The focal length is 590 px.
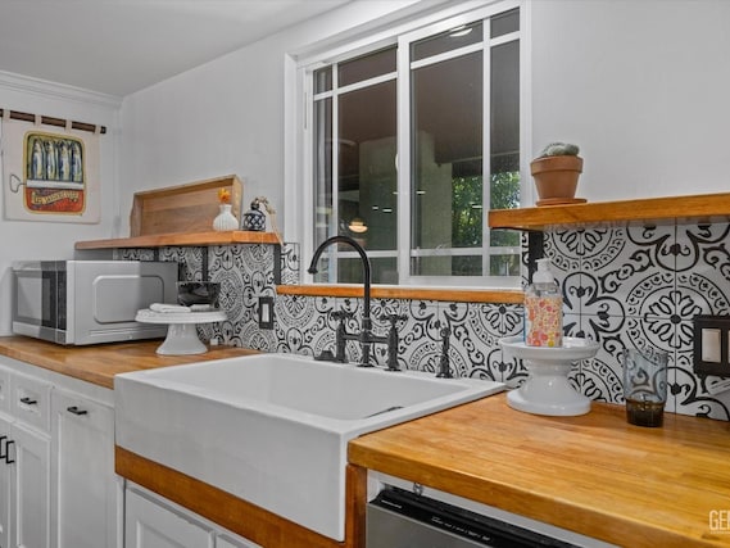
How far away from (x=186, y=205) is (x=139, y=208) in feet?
1.43

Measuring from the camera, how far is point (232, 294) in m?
2.48

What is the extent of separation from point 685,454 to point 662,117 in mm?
770

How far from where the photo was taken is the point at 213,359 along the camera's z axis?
6.87 feet

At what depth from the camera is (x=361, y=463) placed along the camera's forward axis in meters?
1.09

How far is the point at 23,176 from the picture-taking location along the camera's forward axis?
9.33 ft

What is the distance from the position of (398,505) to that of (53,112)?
2.81m

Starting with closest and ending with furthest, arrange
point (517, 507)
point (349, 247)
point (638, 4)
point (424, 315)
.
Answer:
point (517, 507) < point (638, 4) < point (424, 315) < point (349, 247)

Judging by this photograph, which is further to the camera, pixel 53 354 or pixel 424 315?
pixel 53 354

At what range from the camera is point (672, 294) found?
137 centimetres

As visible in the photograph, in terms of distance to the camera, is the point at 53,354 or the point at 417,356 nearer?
the point at 417,356

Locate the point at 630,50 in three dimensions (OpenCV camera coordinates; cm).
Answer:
(64, -54, 144)

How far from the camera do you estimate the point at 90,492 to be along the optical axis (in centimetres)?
185

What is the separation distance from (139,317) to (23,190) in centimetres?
112

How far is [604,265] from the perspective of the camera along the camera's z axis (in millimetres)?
1467

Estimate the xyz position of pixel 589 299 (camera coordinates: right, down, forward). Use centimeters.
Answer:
(57, 6, 149)

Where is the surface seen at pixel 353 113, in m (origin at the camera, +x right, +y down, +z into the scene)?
(-0.04, -0.60, 2.20)

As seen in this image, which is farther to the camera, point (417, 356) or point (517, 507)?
point (417, 356)

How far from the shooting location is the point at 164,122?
2874 millimetres

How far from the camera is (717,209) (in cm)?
112

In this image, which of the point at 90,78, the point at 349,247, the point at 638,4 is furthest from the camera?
the point at 90,78

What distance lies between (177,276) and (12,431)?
923 millimetres

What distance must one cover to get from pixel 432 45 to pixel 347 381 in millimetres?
1130
